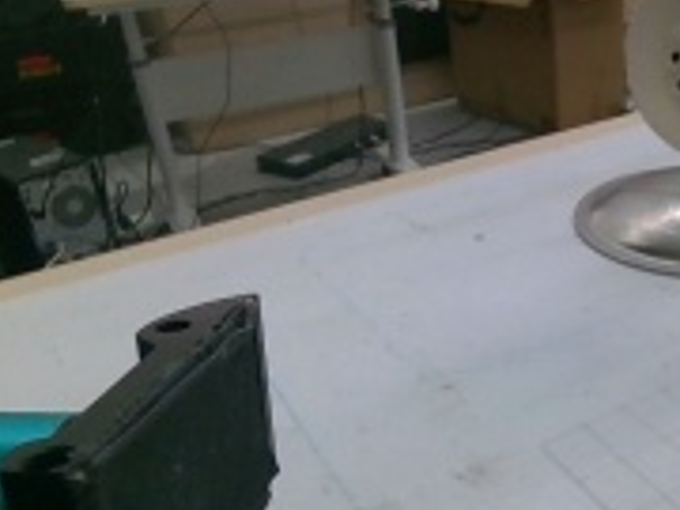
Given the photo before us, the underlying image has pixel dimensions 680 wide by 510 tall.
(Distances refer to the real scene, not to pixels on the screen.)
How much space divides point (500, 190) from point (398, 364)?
196 mm

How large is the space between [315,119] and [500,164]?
2194 mm

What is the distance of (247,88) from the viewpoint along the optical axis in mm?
2120

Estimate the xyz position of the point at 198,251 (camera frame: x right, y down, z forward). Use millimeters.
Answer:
(-78, -1, 502)

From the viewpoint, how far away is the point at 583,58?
7.663 feet

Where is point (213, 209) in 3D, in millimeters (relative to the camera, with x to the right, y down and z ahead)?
(-314, -115, 2266)

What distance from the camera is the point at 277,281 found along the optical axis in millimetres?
452

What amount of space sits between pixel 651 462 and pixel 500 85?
237.7 centimetres

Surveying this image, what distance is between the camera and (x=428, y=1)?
2.008 meters

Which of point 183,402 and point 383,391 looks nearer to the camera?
point 183,402

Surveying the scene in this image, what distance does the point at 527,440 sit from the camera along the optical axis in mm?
300

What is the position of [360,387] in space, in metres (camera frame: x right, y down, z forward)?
(0.010, 0.056, 0.350)

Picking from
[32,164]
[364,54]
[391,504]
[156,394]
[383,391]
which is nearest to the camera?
[156,394]

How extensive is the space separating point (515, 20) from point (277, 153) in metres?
0.791

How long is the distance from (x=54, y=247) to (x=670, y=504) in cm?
162.8

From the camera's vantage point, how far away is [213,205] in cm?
228.4

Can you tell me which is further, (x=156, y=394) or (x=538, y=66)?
(x=538, y=66)

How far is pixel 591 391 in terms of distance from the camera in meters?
0.319

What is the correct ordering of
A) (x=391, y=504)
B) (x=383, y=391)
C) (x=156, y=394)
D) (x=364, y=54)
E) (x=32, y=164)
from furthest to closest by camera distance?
1. (x=364, y=54)
2. (x=32, y=164)
3. (x=383, y=391)
4. (x=391, y=504)
5. (x=156, y=394)

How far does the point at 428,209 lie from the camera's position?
1.670 ft

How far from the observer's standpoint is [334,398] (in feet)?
1.136

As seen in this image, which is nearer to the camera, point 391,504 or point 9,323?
point 391,504

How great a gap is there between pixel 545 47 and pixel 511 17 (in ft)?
0.482
